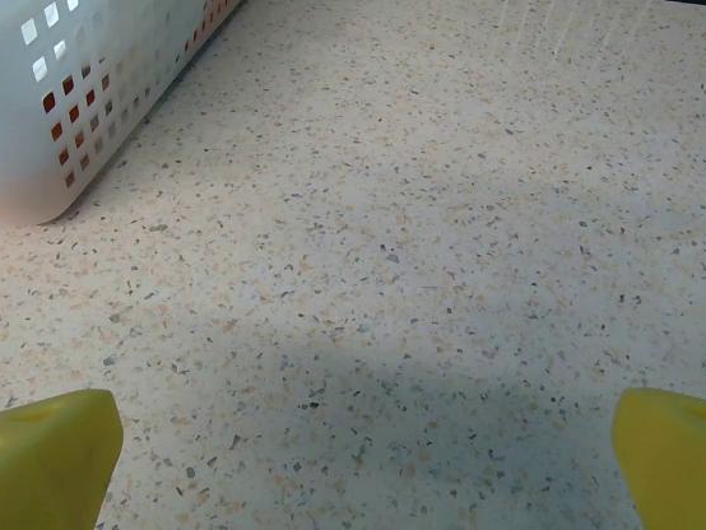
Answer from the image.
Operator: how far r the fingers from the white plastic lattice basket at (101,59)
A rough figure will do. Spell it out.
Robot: Seventeen centimetres.
